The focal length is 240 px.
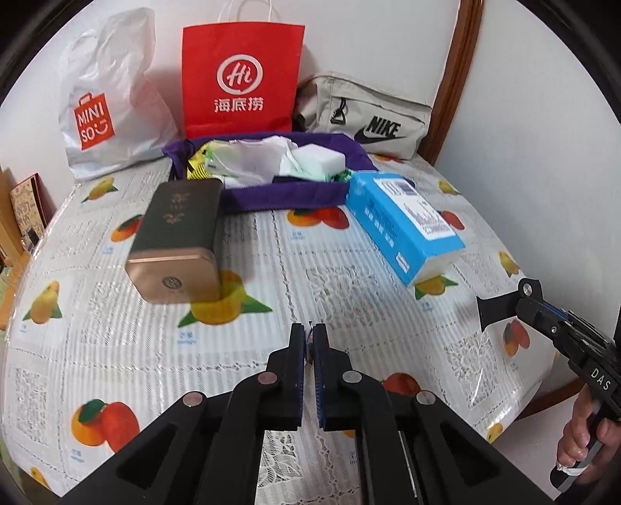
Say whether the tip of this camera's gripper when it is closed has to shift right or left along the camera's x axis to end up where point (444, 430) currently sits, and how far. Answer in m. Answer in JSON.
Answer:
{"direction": "right", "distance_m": 0.041}

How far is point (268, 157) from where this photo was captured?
1.053 ft

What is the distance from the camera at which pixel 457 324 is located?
0.771 ft

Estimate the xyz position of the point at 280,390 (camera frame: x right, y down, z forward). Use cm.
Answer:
(-0.9, 4.2, 7.5)

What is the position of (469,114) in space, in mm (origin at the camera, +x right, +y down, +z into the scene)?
(497, -473, 480)

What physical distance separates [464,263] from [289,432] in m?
0.327

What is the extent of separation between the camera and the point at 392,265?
27.1 centimetres

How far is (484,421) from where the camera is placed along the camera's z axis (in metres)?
0.160

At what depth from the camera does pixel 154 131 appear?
32.1cm

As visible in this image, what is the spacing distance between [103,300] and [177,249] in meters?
0.125

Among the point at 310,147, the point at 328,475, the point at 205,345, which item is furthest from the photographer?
the point at 310,147

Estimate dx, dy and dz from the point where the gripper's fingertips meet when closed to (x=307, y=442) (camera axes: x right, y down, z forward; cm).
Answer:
(0.1, 9.6, 1.6)

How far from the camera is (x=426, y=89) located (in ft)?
1.691

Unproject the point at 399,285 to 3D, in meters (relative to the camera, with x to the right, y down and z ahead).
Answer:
(0.107, 0.018, 0.262)

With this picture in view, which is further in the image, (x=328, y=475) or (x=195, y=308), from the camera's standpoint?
(x=195, y=308)

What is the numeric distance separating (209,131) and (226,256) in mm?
326

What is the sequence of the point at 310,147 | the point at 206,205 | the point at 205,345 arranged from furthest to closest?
the point at 310,147
the point at 206,205
the point at 205,345

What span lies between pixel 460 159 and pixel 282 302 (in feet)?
2.378

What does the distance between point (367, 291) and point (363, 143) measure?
392 mm

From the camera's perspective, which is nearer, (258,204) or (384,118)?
(258,204)

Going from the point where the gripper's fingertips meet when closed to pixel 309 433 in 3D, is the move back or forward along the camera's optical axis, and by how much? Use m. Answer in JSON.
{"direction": "forward", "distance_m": 0.021}

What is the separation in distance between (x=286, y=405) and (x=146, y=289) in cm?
17.7

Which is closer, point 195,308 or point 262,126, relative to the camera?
point 195,308

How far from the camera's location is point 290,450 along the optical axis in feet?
0.461

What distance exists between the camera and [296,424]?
0.065 meters

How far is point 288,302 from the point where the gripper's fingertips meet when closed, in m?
0.096

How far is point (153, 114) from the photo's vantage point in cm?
29.9
